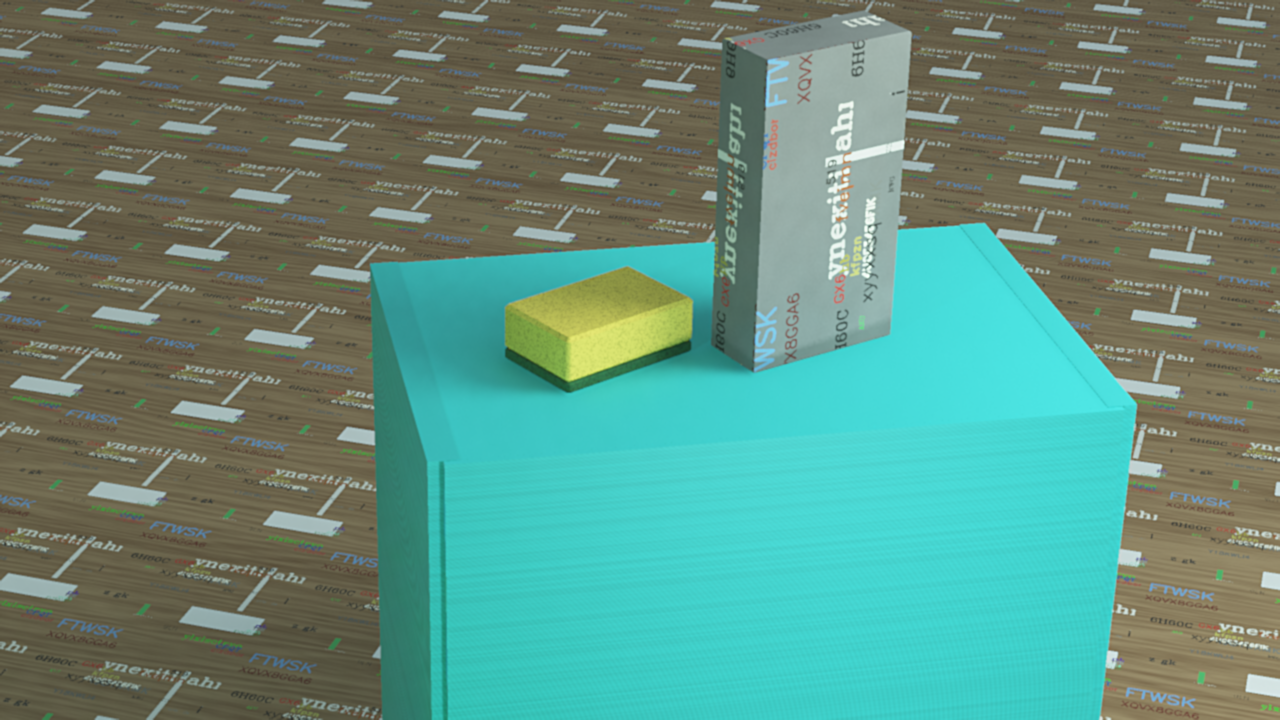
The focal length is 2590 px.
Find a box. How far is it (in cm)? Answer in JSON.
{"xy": [808, 188], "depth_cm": 134.6}
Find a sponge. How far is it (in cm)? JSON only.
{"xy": [598, 328], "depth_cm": 134.8}
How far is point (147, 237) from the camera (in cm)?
270.1
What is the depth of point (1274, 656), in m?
2.014
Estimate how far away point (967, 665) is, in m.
1.397
